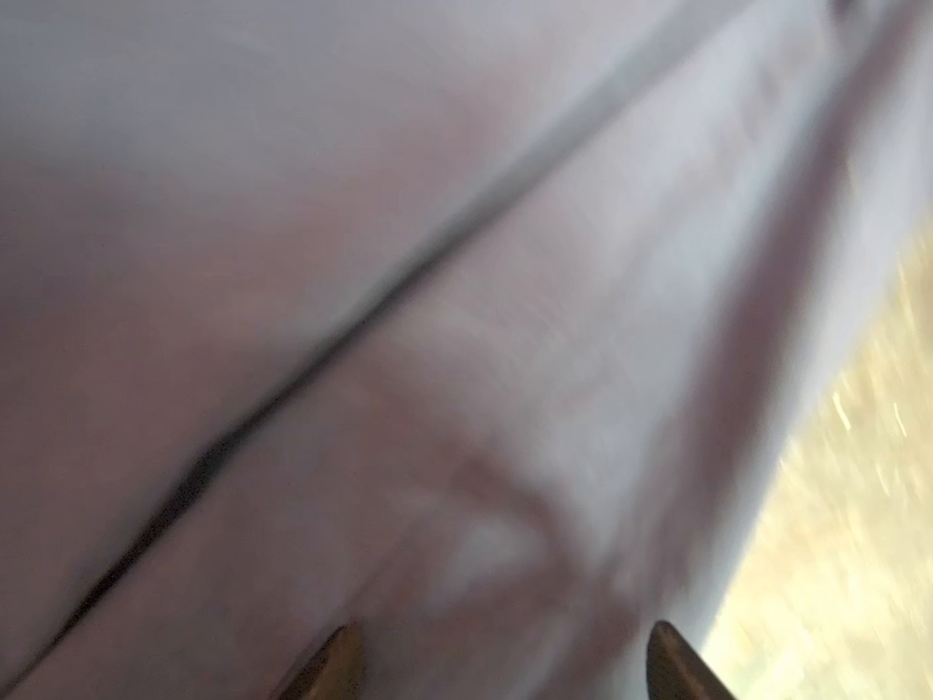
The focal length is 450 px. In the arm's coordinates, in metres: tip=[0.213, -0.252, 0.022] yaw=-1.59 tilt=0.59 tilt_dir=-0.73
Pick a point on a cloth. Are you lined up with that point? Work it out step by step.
Cloth: at (166, 183)
Spot straight below the gripper: (477, 622)
Gap right in the picture ≈ -0.060 m
Gap up in the picture ≈ 0.088 m
Picture right, in the arm's axes = (cos(yaw), sin(yaw)) = (cos(-1.59), sin(-1.59)) = (-0.019, -1.000)
Picture up, in the arm's axes = (-sin(yaw), cos(yaw)) = (1.000, -0.019)
Move = gap right * picture right + gap up * picture up = -0.060 * (-0.019, -1.000) + 0.088 * (1.000, -0.019) = (0.089, 0.058) m
New position = tip + move = (0.213, -0.252) + (0.089, 0.058) = (0.302, -0.194) m
Length of the move = sqrt(0.089^2 + 0.058^2) = 0.106 m
Lined up (within 0.02 m)? 0.106 >= 0.02, so no
